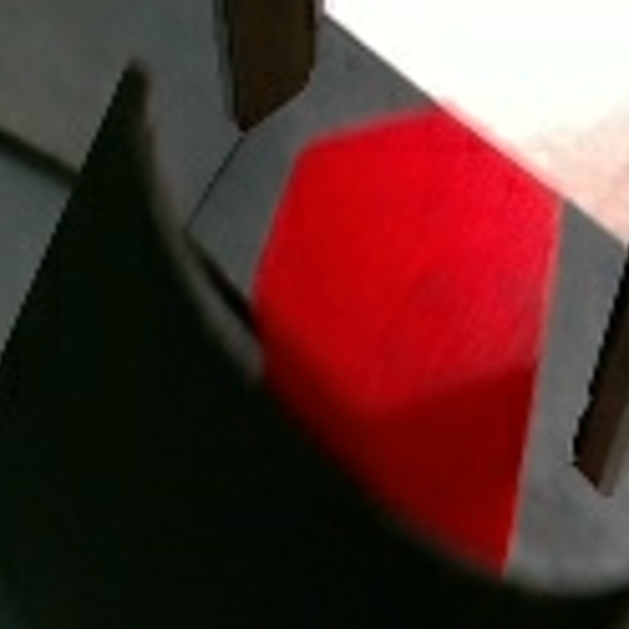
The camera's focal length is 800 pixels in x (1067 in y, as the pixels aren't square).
Checking: how far is pixel (x=144, y=78) from my camera right now, in millimeters? 161 millimetres
I'd like to know the distance between pixel (x=119, y=68) and pixel (x=403, y=190). (in millimeters) 340 millimetres
For this image, determine the depth of pixel (x=403, y=190). (in millimeters) 130 millimetres
From where this photo was taken, how far away is pixel (x=200, y=144), in millimeters? 485 millimetres
Depth estimate for pixel (x=342, y=443), please. (in millimeters) 116 millimetres
Pixel (x=119, y=68) or pixel (x=256, y=88): which one is nearer the camera? Pixel (x=256, y=88)
